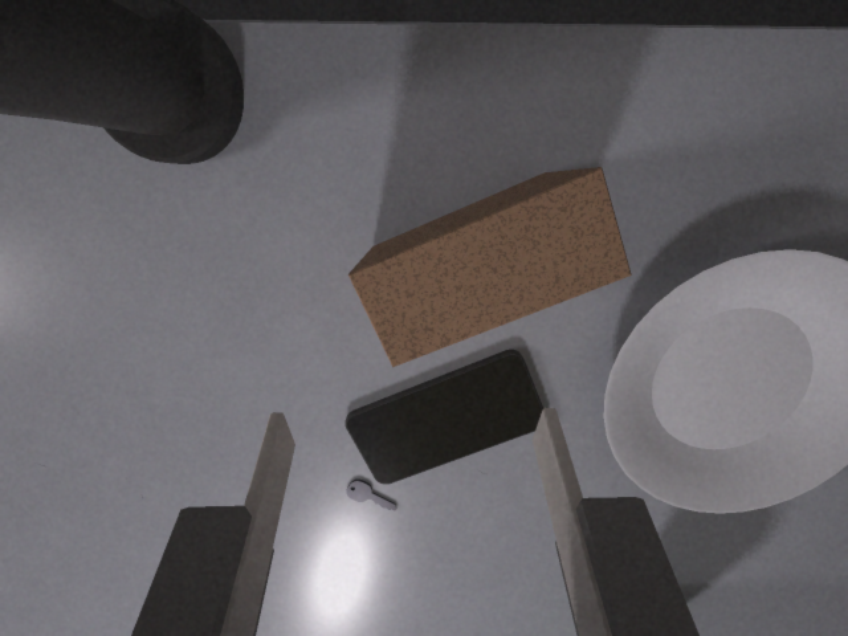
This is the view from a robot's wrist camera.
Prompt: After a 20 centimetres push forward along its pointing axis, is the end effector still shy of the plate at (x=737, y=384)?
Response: No.

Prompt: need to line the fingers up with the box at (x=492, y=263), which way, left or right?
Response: I'd say right.

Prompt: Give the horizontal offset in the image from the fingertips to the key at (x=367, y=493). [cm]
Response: For the key at (x=367, y=493): 4.3 centimetres left.

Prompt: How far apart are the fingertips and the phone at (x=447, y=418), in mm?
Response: Something like 215 millimetres.

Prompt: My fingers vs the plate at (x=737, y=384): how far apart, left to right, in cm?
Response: 24.6 centimetres right to line up with the plate at (x=737, y=384).

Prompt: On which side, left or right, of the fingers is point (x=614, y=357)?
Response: That's right.

